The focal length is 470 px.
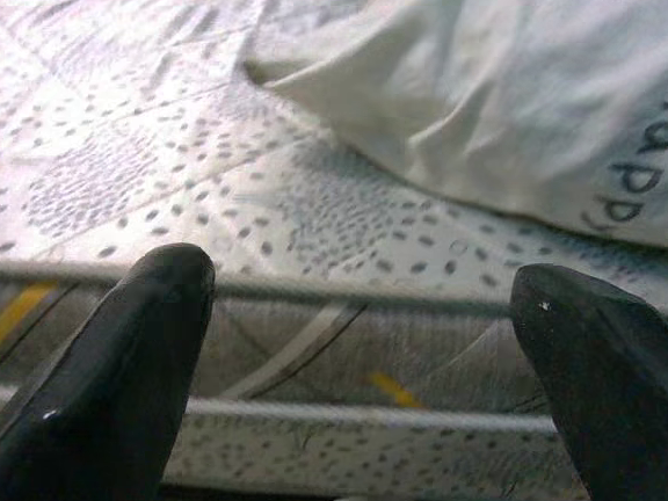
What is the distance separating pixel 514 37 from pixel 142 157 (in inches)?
8.76

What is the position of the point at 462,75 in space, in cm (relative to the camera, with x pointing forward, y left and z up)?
(22.2, -6.1, 8.2)

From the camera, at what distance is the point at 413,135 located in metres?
0.255

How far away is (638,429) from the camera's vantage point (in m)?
0.063

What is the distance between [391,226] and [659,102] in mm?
130

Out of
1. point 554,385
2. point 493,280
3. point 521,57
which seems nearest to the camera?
point 554,385

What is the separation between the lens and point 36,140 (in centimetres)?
30.7

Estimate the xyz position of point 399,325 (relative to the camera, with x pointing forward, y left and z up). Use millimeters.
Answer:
(226, -31, -36)

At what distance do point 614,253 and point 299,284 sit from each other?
0.558ft

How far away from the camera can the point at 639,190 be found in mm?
208

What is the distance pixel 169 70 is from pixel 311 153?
16.9 cm

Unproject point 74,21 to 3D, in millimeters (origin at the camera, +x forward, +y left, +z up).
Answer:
(463, 255, 226)

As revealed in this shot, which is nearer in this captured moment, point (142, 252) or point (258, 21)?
point (142, 252)

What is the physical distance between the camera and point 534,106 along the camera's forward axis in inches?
8.24

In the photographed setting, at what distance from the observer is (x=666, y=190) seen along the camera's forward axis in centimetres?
20.2

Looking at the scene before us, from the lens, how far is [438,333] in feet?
0.739

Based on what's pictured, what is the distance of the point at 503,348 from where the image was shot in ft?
0.740

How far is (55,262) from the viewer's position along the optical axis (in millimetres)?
232

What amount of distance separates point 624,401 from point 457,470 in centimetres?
25.8

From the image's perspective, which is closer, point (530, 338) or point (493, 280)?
point (530, 338)

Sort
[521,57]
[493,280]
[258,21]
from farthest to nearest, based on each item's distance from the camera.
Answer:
[258,21] > [493,280] > [521,57]

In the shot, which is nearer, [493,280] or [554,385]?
[554,385]

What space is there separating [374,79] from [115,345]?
0.207 m
